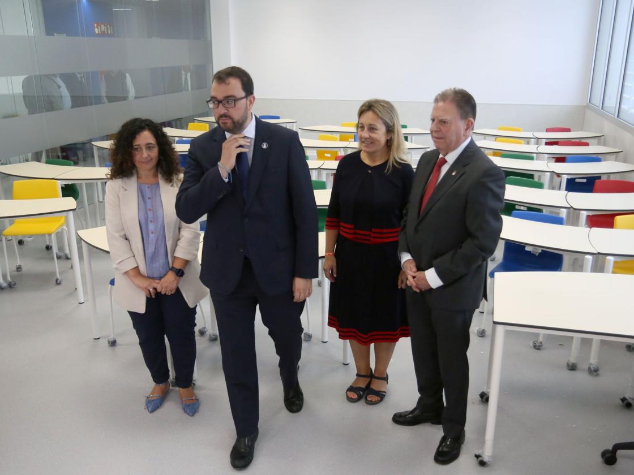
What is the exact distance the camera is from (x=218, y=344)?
12.5 feet

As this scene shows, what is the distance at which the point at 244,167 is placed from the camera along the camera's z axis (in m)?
2.31

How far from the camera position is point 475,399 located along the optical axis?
125 inches

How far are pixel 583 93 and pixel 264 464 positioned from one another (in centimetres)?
965

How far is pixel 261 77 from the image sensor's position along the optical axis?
36.9 ft

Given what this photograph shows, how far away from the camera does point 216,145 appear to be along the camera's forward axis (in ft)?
7.59

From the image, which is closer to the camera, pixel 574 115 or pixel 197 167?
pixel 197 167

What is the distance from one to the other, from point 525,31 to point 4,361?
31.9 feet

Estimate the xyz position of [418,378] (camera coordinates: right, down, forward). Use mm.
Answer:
(533, 742, 2808)

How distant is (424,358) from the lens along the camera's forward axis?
8.85 ft

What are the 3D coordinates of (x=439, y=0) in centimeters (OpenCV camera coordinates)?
(230, -446, 999)

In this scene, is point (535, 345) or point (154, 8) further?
point (154, 8)

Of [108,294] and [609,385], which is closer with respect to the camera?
[609,385]

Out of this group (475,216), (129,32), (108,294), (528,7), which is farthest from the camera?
(528,7)

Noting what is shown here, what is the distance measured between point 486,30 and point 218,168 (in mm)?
9306

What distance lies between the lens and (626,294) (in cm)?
260

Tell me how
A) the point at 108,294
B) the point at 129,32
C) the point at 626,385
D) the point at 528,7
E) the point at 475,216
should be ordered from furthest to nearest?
the point at 528,7 → the point at 129,32 → the point at 108,294 → the point at 626,385 → the point at 475,216

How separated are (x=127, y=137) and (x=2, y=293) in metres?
2.92

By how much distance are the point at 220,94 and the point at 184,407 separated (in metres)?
1.87

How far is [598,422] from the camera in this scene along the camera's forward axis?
297 centimetres

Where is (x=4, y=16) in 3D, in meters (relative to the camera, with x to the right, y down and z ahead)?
(-3.25, -2.30, 5.54)

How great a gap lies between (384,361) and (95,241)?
81.8 inches

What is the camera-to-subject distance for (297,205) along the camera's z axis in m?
2.38
